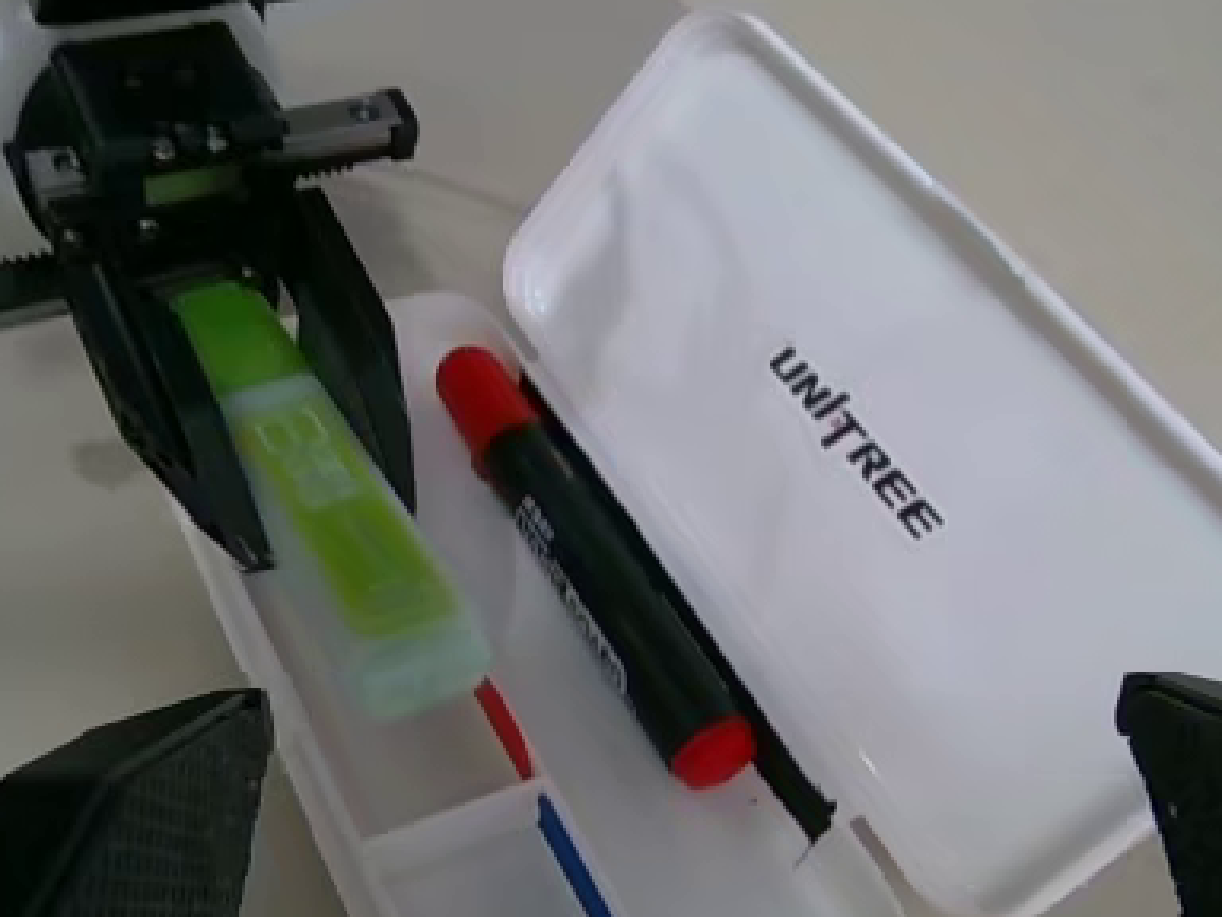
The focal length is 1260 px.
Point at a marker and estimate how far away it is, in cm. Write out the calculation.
Pixel: (634, 635)
Endpoints: (556, 588), (622, 544)
Size in pixels = √((622 − 556)² + (588 − 544)²) = 79 px
Real size ≈ 1.7 cm
Depth = focal length × real size / size in pixels = 1260 × 1.7 / 79 = 27.1 cm
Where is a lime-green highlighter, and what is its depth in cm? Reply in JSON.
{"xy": [358, 574], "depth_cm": 21.7}
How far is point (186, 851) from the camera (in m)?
0.083
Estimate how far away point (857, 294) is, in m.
0.258
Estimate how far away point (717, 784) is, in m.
0.254
